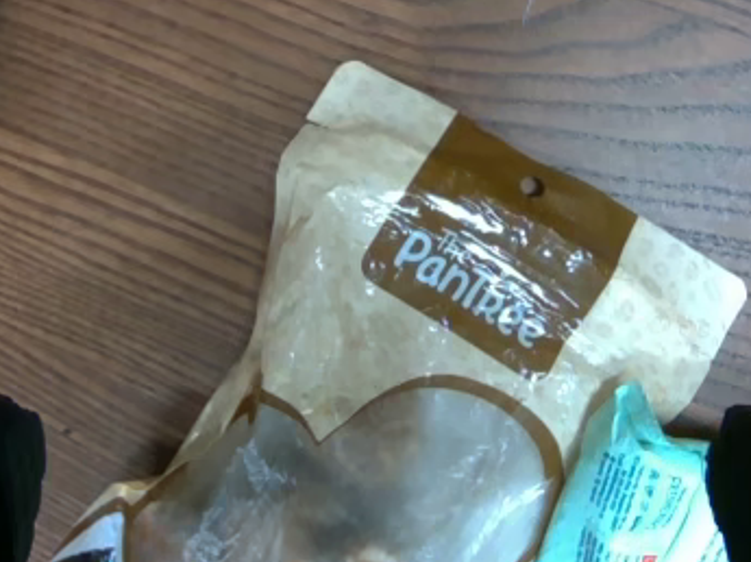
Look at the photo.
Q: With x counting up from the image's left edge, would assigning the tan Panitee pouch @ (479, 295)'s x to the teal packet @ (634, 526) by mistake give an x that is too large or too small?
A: Too small.
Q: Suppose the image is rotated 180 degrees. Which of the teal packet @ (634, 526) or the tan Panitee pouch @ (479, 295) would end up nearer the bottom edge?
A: The tan Panitee pouch.
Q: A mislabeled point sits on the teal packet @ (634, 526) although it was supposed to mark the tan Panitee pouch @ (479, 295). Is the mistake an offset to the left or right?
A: Right.
